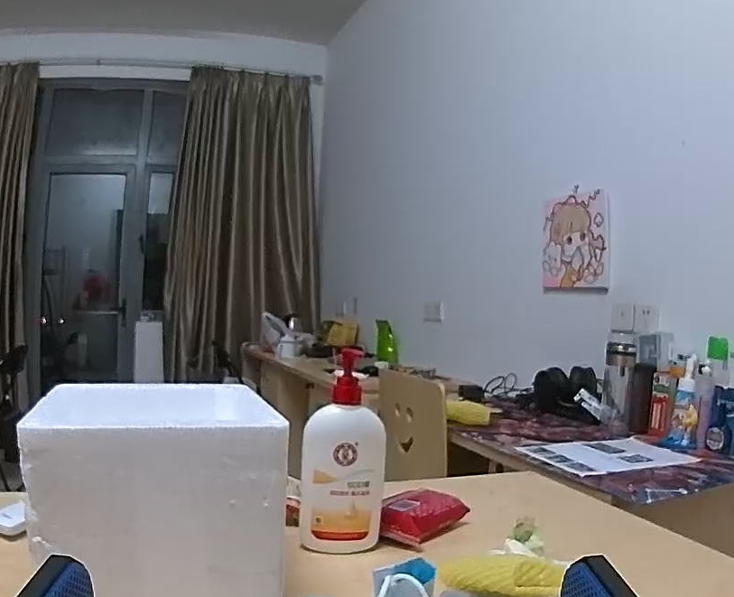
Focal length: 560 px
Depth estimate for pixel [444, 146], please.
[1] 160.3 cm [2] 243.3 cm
[2]
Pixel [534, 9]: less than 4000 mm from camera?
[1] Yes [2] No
[1]
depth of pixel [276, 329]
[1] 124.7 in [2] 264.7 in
[1]
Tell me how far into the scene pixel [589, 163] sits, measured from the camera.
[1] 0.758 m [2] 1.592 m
[2]
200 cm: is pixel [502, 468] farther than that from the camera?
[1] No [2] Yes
[1]
